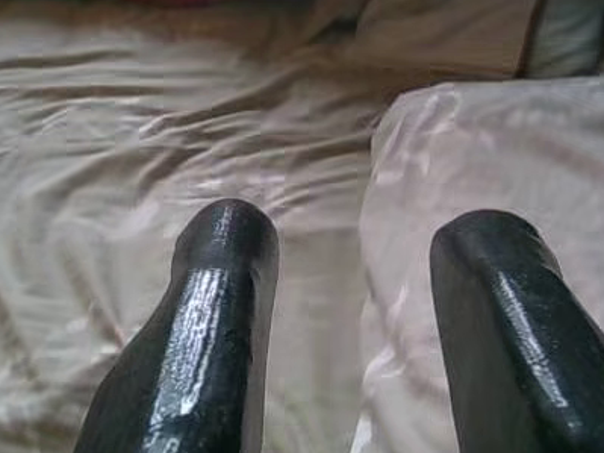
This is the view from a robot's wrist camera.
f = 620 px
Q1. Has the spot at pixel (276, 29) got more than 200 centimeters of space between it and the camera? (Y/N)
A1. N

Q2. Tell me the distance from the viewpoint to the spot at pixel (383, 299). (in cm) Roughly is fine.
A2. 39 centimeters

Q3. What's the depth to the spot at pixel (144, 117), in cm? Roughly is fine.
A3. 70 centimeters

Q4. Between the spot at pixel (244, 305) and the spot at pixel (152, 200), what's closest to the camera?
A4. the spot at pixel (244, 305)

